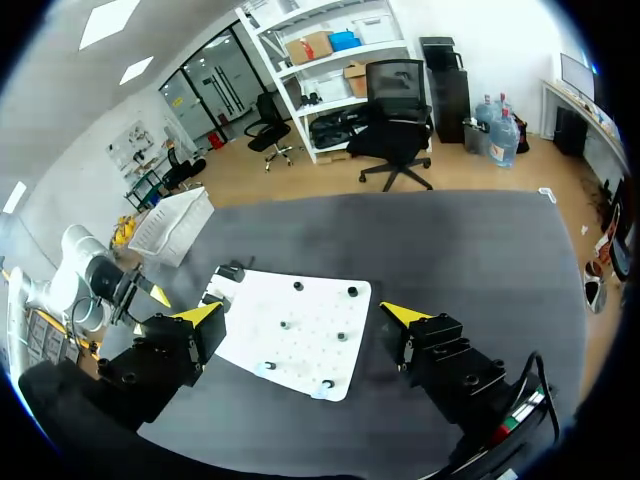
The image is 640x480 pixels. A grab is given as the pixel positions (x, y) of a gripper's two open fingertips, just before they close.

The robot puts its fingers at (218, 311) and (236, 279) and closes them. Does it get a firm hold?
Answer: No

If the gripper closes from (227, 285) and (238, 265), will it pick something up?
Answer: Yes

